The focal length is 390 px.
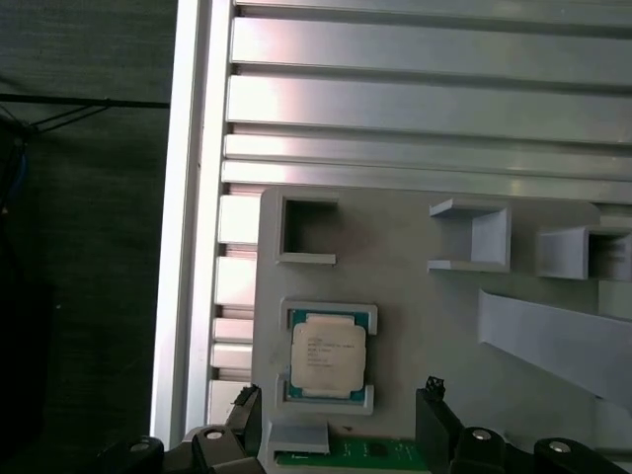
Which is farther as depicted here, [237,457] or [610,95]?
[610,95]

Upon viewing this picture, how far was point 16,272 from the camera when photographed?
107.2 cm

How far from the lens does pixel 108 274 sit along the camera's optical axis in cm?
108.1

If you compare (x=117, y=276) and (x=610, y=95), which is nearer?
(x=610, y=95)

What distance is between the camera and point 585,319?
0.15 meters

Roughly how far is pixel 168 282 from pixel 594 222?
10.96 inches

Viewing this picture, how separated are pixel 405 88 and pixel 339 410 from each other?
0.21m

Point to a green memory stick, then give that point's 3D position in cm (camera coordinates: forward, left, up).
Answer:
[360, 455], at (22.4, -2.7, -12.3)

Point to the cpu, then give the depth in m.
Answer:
(328, 354), 0.229 m

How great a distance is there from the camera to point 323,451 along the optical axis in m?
0.22

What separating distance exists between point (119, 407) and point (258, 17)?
1125 millimetres

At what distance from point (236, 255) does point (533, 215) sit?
193 mm

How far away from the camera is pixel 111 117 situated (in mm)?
1103

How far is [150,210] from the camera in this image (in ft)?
3.57

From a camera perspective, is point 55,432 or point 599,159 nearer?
point 599,159

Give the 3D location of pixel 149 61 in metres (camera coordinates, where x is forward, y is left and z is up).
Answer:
(1.119, 0.477, 0.522)

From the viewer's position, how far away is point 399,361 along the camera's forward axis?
0.24m

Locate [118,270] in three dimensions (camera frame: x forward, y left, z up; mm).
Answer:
(1081, 546, -77)

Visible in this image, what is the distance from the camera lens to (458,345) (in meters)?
0.24
